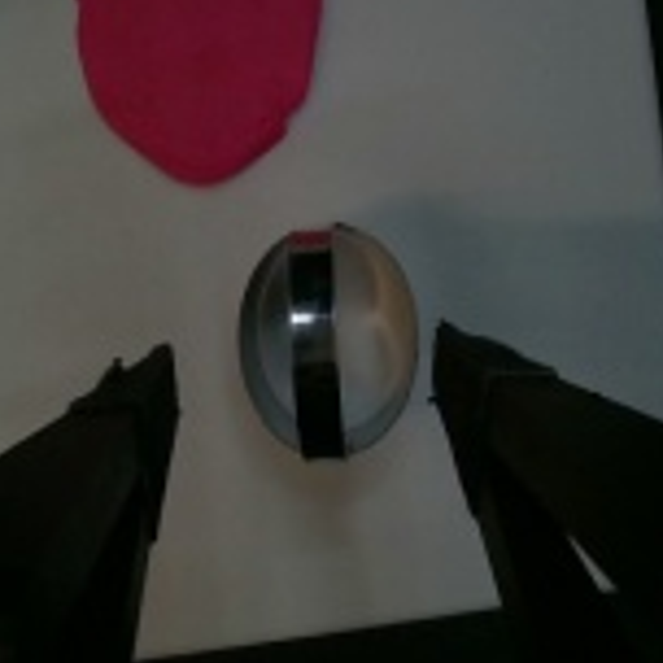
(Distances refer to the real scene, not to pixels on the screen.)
Find the distance between the point at x=176, y=237 and the point at x=447, y=89. -> 105 mm
Compute the depth of the point at x=447, y=89 in camera coordinates. -> 242 mm
How far is the point at x=211, y=595 from where the picture was taken? -> 256 mm
Tell me the distance from the viewpoint to the point at x=220, y=93. -> 243 mm
Report the depth value at the point at x=133, y=320. -> 252 mm
